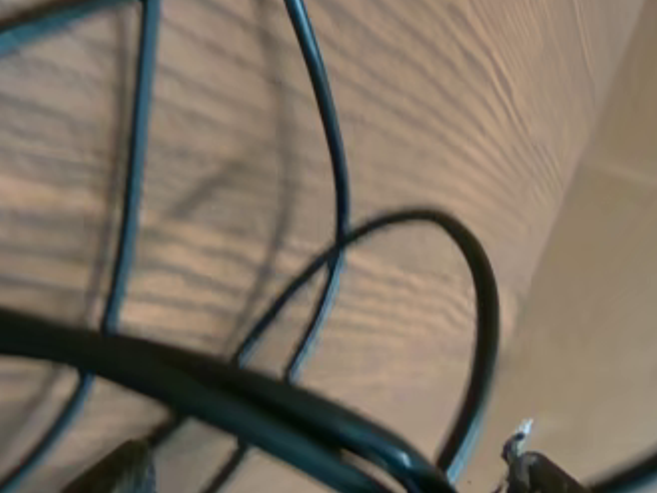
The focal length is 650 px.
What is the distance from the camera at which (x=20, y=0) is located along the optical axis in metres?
0.120

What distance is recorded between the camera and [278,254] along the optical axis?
230mm

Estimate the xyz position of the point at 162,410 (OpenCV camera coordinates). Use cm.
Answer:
(-5.2, 5.1, 20.4)

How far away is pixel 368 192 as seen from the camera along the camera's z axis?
272 millimetres

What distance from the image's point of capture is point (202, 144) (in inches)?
6.90

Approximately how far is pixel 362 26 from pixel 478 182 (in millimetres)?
200

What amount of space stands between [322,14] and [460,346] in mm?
361

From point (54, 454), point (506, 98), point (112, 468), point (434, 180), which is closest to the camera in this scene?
point (112, 468)

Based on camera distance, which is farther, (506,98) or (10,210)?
(506,98)

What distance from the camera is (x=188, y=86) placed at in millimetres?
163

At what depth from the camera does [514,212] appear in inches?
20.02

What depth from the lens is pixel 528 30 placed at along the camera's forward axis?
376 mm

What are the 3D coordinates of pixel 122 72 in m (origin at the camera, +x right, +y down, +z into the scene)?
(-0.046, -0.038, 0.145)

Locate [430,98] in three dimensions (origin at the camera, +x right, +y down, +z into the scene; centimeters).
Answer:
(4.6, -6.7, 29.3)

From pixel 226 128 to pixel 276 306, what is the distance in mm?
78

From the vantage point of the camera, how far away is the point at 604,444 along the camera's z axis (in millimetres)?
646

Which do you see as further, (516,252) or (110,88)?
(516,252)

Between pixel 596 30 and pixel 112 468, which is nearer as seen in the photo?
pixel 112 468

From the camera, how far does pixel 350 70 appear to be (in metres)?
0.225

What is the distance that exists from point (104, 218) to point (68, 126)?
26 mm

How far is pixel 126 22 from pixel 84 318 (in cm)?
7.2

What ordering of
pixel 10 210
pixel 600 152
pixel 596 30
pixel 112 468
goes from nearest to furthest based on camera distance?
pixel 112 468, pixel 10 210, pixel 596 30, pixel 600 152

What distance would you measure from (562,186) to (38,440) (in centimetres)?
58.6
